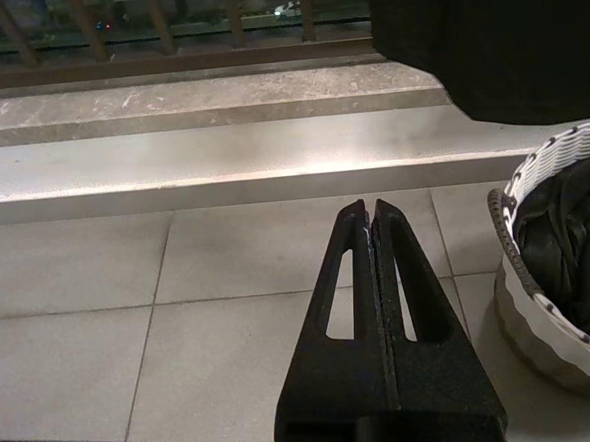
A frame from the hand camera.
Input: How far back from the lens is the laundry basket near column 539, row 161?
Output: 21.2 in.
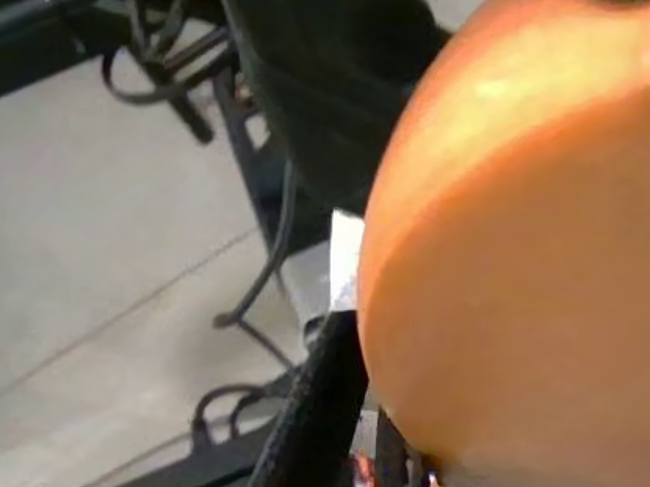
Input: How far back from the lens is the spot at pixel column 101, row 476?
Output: 49.9 in.
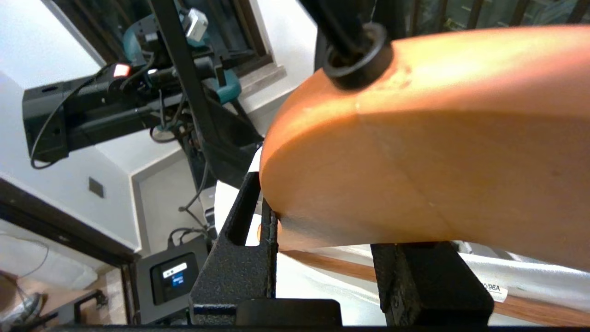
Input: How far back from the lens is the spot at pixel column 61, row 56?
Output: 52.7 in.
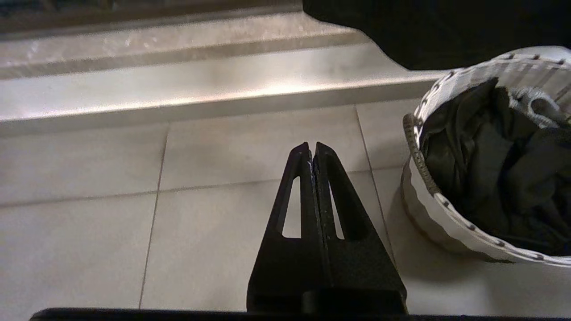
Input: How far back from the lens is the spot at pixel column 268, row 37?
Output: 26.7 in.
